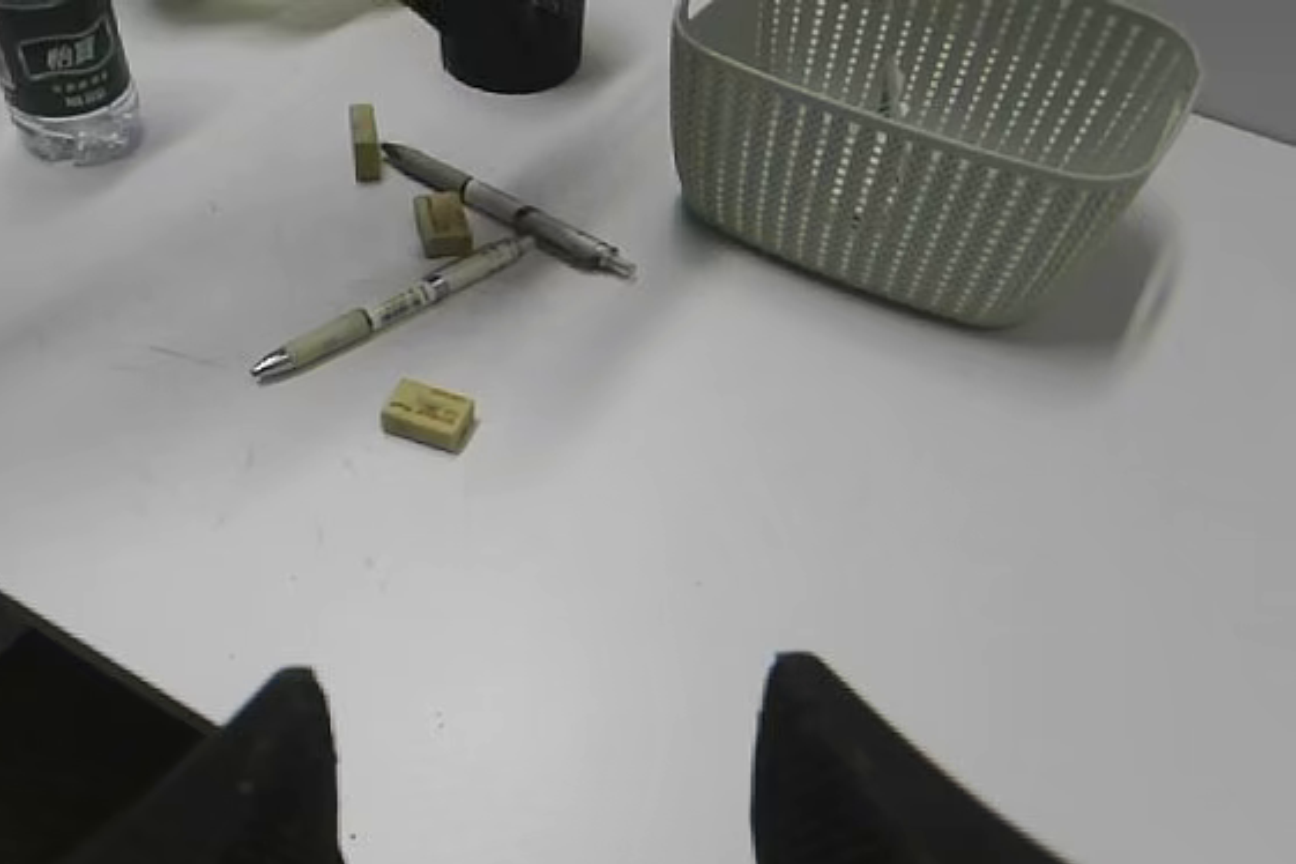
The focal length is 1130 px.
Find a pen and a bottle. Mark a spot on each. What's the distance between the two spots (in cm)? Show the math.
Pen: pixel (560, 236), depth: about 51.6 cm
Bottle: pixel (56, 51), depth: about 49.8 cm
Difference in the image plane: about 23.2 cm
Depth difference = 51.6 - 49.8 = 1.8 cm
Total distance = sqrt(difference in the image plane^2 + depth difference^2) = sqrt(23.2^2 + 1.8^2) = 23.3 cm
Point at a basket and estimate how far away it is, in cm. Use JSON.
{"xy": [929, 151], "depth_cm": 43.7}
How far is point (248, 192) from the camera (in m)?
0.538
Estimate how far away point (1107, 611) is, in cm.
40.7
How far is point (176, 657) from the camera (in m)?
0.383
